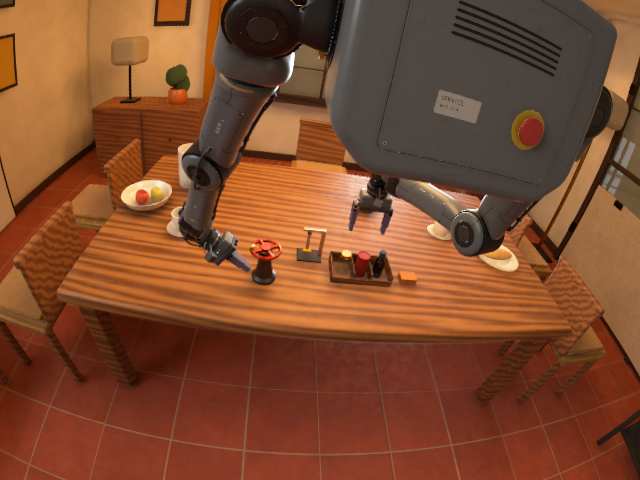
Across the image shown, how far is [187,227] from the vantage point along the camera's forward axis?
0.82m

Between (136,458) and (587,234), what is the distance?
4.20 metres

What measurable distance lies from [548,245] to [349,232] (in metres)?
3.28

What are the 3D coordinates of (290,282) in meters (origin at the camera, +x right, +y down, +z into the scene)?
(-0.108, 0.156, 1.206)

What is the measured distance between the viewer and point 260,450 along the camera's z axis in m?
1.33

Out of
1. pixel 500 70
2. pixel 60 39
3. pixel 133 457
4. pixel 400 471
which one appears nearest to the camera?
pixel 500 70

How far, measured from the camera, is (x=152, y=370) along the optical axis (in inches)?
60.92

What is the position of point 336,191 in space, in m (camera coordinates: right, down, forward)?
(0.093, -0.274, 1.856)

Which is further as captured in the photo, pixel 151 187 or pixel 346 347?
pixel 346 347

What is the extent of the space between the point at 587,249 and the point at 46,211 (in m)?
5.51

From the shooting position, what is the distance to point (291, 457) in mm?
1328

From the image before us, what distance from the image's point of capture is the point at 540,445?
1.43 m

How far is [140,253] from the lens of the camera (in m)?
1.18

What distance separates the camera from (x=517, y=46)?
251 mm

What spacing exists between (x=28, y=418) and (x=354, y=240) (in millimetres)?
1964

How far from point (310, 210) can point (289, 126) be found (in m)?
2.46

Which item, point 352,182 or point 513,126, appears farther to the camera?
point 352,182

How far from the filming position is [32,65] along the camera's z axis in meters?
2.06

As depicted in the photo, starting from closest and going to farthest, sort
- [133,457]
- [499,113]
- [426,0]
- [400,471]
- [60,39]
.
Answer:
[426,0] < [499,113] < [133,457] < [400,471] < [60,39]

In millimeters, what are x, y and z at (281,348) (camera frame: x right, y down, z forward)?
(-224, 631, 1848)

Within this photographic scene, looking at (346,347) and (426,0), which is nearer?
(426,0)

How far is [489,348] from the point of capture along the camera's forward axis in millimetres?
2056

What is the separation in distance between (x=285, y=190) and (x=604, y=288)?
3204mm
